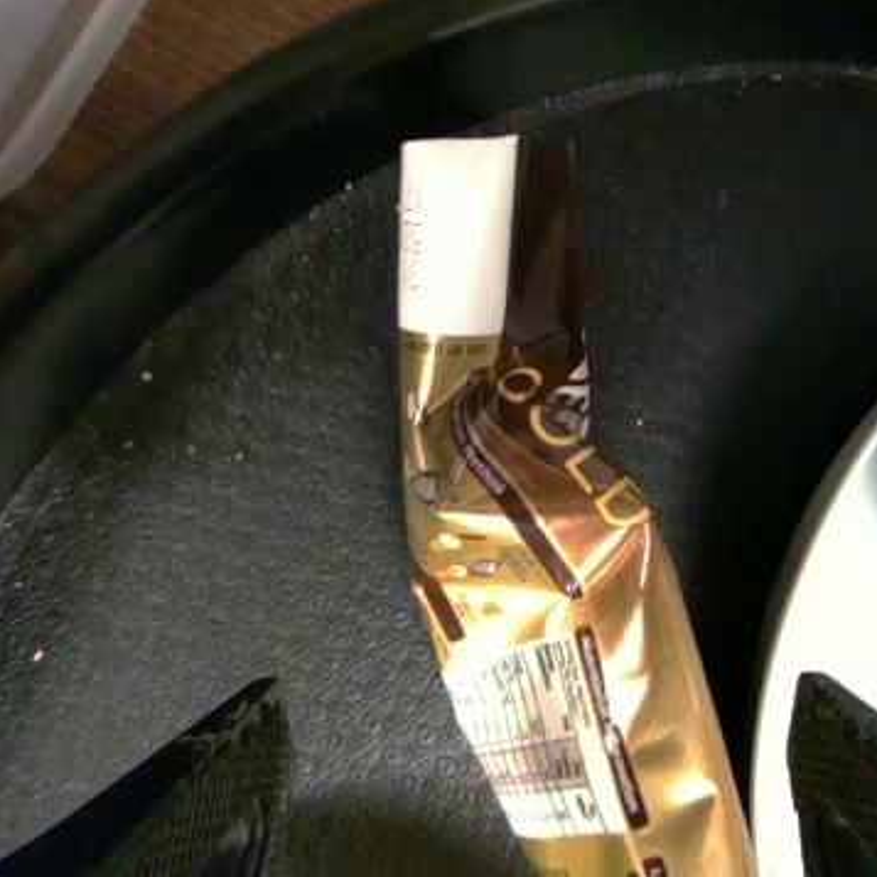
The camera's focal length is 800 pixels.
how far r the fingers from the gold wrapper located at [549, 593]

26 mm

